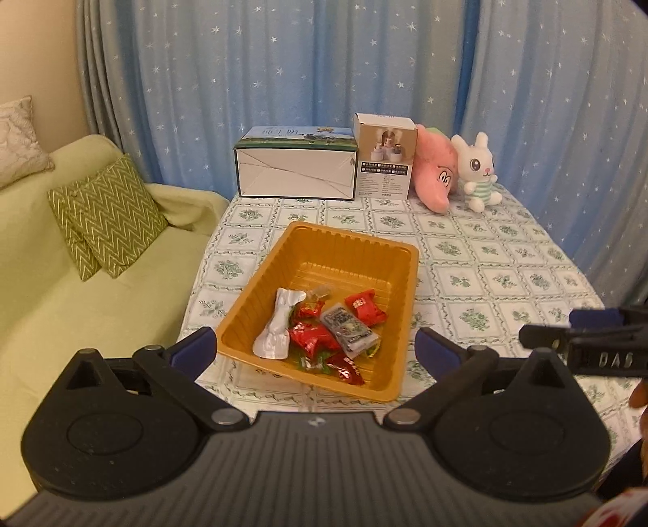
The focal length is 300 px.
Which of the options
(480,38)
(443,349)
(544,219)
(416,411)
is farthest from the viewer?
(544,219)

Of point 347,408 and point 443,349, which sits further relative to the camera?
point 347,408

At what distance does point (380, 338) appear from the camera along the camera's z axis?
407 mm

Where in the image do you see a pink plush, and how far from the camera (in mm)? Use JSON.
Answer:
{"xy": [435, 178], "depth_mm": 668}

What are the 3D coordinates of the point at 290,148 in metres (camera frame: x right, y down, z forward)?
(-0.057, -0.235, 0.630)

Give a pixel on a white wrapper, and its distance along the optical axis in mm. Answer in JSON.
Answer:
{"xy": [279, 328], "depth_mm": 386}

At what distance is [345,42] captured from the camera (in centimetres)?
76.0

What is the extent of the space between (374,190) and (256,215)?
285 mm

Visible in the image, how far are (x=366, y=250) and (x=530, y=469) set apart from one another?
456 mm

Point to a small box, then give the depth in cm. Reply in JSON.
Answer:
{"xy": [384, 162], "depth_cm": 66.1}

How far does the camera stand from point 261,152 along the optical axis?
634 millimetres

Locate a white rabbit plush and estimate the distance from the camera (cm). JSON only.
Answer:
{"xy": [478, 170], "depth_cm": 62.8}

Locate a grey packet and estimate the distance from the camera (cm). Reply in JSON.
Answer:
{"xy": [348, 328], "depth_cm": 38.4}

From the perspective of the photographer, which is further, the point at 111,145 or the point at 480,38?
the point at 111,145

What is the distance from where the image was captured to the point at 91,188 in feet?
2.894

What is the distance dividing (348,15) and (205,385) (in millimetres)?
980

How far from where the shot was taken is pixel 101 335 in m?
0.739

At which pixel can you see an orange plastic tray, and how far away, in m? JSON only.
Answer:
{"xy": [352, 243], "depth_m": 0.489}

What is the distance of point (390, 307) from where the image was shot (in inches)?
17.17

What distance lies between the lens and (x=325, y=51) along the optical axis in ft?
2.689

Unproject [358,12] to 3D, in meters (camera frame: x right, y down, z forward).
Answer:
(0.124, -0.714, 0.668)

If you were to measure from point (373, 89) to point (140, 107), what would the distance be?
999mm

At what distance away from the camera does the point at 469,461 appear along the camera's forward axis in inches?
1.65
